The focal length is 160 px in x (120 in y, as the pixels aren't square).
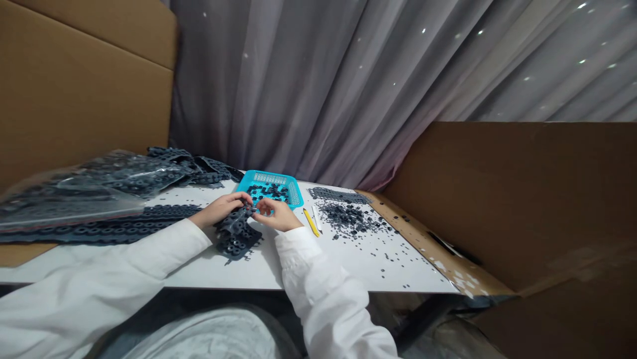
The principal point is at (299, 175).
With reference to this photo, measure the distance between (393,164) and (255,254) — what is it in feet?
2.64

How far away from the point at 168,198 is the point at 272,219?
0.33 m

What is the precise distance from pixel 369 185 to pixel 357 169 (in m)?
0.15

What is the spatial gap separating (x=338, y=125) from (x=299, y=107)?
19.8cm

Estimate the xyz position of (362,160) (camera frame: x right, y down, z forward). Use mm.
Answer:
(323, -106, 800)

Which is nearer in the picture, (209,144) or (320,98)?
(320,98)

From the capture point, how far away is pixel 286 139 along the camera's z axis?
2.256ft

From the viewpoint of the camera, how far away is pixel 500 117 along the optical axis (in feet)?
2.22

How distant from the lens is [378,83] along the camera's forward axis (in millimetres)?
609

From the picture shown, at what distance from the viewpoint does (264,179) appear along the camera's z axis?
2.221 feet

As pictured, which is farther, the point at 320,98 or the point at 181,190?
the point at 320,98

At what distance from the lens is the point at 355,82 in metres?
0.59

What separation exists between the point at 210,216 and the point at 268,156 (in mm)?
515

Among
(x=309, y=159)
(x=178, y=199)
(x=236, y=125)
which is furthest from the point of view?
(x=309, y=159)

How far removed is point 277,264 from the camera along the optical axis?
31.7 centimetres

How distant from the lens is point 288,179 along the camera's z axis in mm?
692

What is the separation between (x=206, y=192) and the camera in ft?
1.68

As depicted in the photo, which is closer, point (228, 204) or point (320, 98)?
point (228, 204)

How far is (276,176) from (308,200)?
0.20m

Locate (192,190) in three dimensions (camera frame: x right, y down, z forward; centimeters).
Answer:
(-34.7, 6.1, 50.1)

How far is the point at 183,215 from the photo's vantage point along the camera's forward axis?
35.9cm

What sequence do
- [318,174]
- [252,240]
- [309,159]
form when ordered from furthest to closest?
1. [318,174]
2. [309,159]
3. [252,240]

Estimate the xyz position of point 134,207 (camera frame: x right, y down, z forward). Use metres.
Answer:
(-0.349, 0.087, 0.329)
